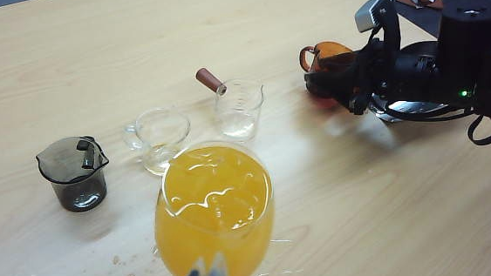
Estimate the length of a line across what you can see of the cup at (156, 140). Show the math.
Actual size: about 8.0 cm
Endpoints: (140, 153), (187, 117)
Size in the image = sqrt((187 - 140)^2 + (153 - 117)^2) = 59 px
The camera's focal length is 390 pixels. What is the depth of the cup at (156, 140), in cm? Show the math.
Depth = focal length * actual size / size in the image = 390 * 8.0 / 59 = 52.9 cm
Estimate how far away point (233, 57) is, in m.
0.63
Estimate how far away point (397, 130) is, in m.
0.56
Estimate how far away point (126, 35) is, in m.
0.64
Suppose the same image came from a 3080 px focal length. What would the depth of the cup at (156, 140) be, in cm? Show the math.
Depth = focal length * actual size / size in the image = 3080 * 8.0 / 59 = 417.6 cm
